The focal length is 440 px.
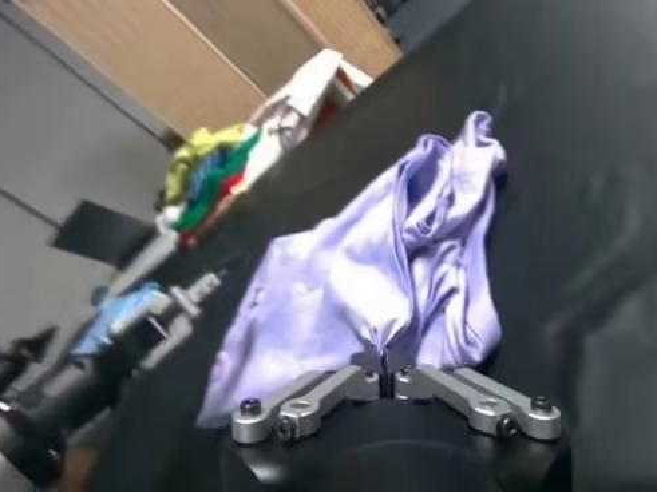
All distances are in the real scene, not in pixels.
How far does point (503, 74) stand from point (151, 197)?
432.4 cm

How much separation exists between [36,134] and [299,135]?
12.173 ft

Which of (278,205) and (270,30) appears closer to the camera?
(278,205)

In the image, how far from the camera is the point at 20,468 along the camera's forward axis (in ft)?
0.90

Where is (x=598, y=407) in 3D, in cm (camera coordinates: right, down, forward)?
(10.8, 6.4, 16.6)

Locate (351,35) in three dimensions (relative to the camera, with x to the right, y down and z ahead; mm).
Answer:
(128, -1151, 2416)

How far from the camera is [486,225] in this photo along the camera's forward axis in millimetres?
266

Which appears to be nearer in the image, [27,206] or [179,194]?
[179,194]

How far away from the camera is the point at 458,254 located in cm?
25.7

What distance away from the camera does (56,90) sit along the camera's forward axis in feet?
13.33

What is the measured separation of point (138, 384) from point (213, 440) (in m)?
0.34

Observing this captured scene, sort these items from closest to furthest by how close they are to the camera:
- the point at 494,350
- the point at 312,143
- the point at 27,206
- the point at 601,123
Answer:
1. the point at 494,350
2. the point at 601,123
3. the point at 312,143
4. the point at 27,206

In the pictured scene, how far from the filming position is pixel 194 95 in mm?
2494

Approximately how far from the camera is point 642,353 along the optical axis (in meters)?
0.16

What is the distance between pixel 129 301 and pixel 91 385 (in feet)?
2.75

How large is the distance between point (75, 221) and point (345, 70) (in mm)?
1019

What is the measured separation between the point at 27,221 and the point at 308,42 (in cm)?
279.4

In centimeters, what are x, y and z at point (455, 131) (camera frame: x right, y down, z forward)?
(11.5, -10.3, 39.2)

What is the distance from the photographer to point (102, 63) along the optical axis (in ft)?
7.70

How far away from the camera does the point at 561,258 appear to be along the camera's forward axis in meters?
0.22

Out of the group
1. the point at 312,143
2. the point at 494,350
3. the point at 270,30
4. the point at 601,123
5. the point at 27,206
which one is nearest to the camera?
the point at 494,350

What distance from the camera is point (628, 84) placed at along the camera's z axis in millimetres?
260

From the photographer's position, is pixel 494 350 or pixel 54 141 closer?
pixel 494 350
